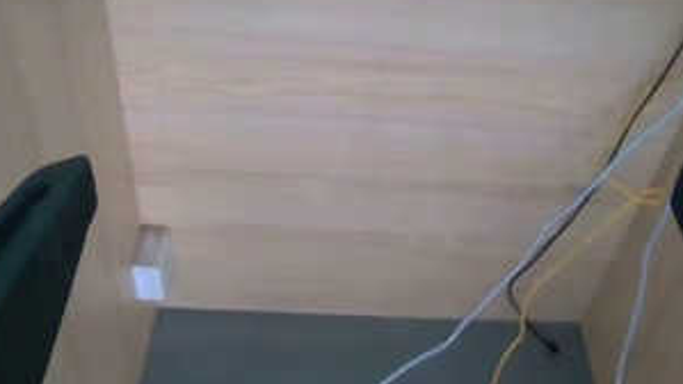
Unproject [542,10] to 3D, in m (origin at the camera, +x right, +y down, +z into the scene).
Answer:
(0.240, -0.214, 0.927)

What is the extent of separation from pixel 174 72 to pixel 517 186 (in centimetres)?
51.2

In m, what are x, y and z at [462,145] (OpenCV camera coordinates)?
(0.169, -0.062, 1.073)

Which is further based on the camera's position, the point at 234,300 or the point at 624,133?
the point at 234,300

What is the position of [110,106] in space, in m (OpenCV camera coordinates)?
(-0.284, -0.104, 0.959)

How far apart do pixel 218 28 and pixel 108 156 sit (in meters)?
0.21

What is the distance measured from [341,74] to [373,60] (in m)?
0.04

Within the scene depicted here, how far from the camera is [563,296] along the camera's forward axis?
1307 mm

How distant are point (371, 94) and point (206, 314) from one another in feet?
1.75

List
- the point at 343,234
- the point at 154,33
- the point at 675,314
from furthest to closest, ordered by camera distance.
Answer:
1. the point at 343,234
2. the point at 675,314
3. the point at 154,33

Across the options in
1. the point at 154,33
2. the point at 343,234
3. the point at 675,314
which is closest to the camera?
the point at 154,33

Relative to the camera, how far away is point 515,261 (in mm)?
1254

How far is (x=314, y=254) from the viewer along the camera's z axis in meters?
1.24

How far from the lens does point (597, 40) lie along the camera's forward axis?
957mm

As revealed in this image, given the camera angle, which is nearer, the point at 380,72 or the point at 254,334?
the point at 380,72

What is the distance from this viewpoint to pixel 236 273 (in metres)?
1.26

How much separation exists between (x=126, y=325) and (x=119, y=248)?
13.7 centimetres

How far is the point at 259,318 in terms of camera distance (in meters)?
1.32

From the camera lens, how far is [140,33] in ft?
3.08

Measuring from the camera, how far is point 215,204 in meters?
1.15

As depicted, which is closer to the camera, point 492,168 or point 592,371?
point 492,168

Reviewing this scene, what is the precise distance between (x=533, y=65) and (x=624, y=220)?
343mm

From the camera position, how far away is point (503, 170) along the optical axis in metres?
1.11
